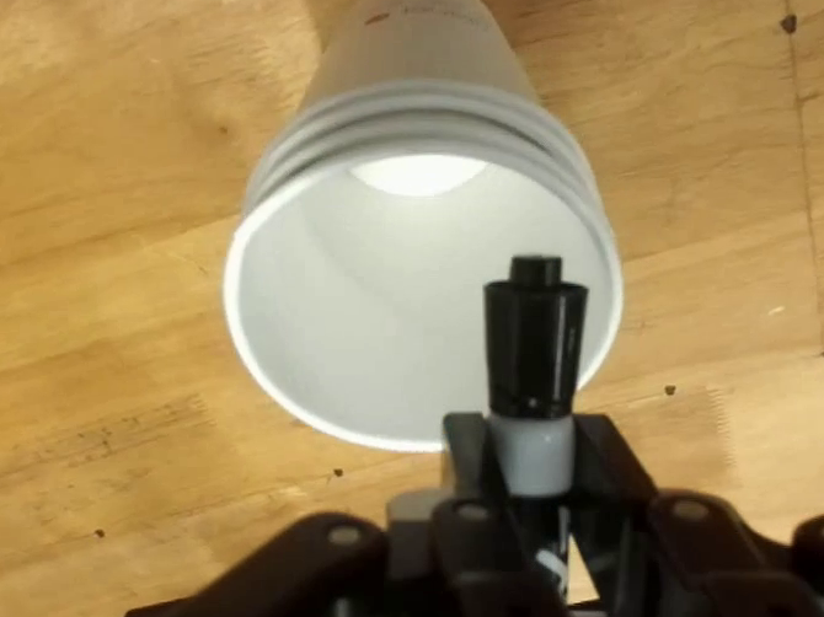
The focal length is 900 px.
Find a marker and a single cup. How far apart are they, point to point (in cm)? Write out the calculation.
Marker: pixel (534, 382), depth ≈ 15.2 cm
Single cup: pixel (376, 322), depth ≈ 25.6 cm
Gap in the image plane ≈ 2.9 cm
Depth gap = 25.6 - 15.2 = 10.4 cm
Straight-line distance = √(gap in the image plane² + depth gap²) = √(2.9² + 10.4²) = 10.8 cm
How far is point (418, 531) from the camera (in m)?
0.13
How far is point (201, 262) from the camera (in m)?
0.36
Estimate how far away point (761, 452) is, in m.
0.43
